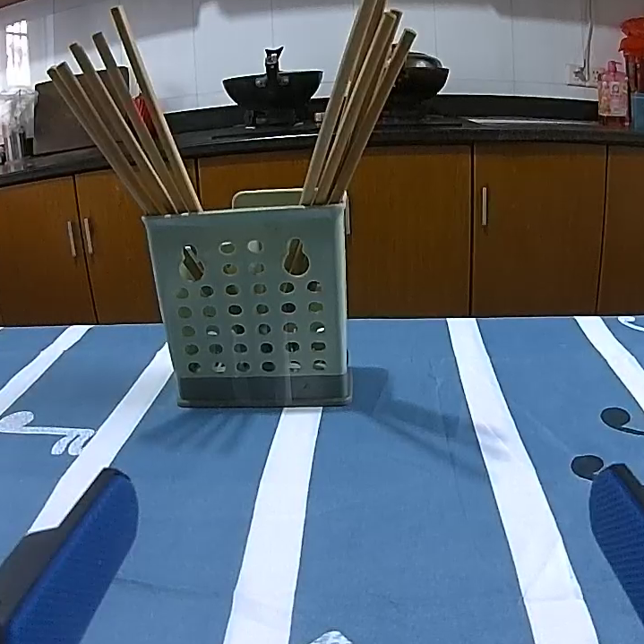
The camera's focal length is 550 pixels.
1. how far between the perforated grey-green utensil holder @ (250, 281) and the wooden chopstick @ (61, 74)
(Unit: cm)
18.0 centimeters
2. Let's figure out how wide the perforated grey-green utensil holder is. (Unit: cm)
12.8 centimeters
3. Estimate the distance between the camera and the wooden chopstick @ (61, 74). (Unit: cm)
26.3 centimeters
